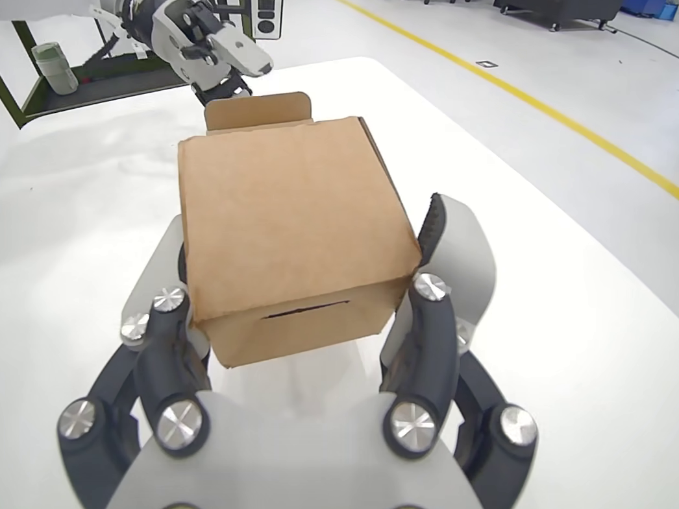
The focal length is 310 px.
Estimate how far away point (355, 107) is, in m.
0.442
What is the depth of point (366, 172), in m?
0.118
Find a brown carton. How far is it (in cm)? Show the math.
Position in the image: (302, 248)
Edge pixels: (184, 239), (403, 209)
Size in the image = √((403 − 184)² + (239 − 209)²) = 221 px
Physical size ≈ 7.4 cm
Depth = focal length × physical size / size in the image = 310 × 7.4 / 221 = 10.4 cm
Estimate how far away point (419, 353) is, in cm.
6.8
